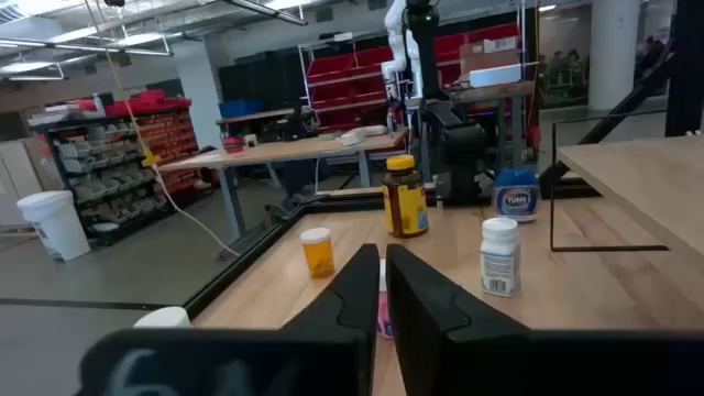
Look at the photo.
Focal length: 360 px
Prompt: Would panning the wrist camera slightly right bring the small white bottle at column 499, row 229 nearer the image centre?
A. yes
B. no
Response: A. yes

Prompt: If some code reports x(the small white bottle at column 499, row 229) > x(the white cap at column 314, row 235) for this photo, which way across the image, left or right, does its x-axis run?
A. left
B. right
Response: B. right

